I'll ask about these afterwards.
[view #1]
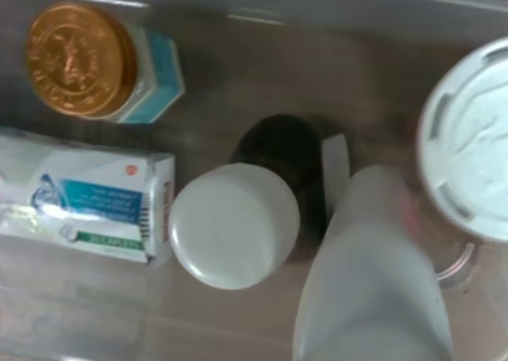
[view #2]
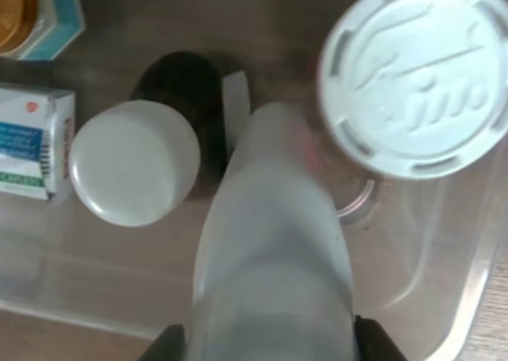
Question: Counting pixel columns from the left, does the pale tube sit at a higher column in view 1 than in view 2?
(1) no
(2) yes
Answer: 2

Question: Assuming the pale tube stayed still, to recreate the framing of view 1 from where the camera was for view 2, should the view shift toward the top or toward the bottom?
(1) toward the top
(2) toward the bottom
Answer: 1

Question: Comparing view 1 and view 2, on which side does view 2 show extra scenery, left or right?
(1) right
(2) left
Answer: 1

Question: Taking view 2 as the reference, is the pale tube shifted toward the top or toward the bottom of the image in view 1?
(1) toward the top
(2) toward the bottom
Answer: 2

